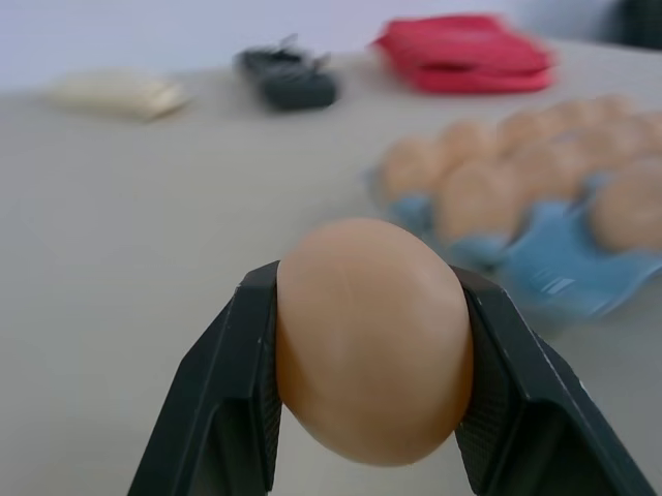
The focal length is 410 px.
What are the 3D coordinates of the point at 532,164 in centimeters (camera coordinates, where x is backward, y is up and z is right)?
(-19.8, 4.2, 9.9)

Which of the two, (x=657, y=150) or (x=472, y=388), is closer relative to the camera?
(x=472, y=388)

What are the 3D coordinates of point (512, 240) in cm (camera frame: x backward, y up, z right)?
(-18.7, 0.4, 8.4)

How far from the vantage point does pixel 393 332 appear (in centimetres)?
6.7

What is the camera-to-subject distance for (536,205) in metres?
0.19

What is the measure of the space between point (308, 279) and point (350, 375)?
0.060 ft

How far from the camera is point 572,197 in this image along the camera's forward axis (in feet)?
0.65

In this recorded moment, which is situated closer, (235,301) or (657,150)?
(235,301)

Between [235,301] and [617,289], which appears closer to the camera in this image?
[235,301]

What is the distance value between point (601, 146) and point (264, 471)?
0.769ft

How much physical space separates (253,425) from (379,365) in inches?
0.84

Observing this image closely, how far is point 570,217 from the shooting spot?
18.6 centimetres

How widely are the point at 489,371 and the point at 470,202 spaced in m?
0.13

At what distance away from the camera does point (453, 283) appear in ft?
0.24

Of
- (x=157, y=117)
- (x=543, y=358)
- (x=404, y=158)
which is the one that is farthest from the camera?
(x=157, y=117)

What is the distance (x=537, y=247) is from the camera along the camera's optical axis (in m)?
0.18

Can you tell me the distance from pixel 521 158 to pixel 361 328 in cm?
17.4

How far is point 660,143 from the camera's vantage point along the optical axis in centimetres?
23.1

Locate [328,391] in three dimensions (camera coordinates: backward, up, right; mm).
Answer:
(-68, -24, 0)

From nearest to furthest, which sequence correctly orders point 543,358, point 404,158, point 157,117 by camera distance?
point 543,358, point 404,158, point 157,117

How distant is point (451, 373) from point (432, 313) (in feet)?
0.03

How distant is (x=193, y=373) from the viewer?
6.4cm

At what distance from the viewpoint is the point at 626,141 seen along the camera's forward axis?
22.7 centimetres
